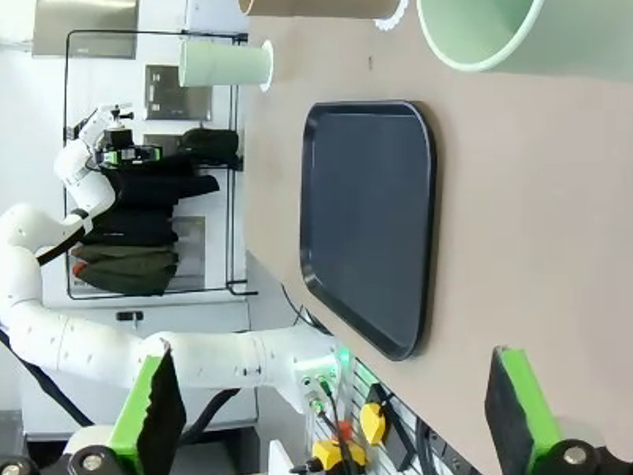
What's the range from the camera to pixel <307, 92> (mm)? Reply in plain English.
Estimated at 823 millimetres.
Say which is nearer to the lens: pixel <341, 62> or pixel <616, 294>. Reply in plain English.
Pixel <616, 294>.
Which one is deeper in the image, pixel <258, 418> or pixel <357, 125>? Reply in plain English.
Pixel <258, 418>, by depth.
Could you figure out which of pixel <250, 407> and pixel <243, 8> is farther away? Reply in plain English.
Pixel <250, 407> is deeper.
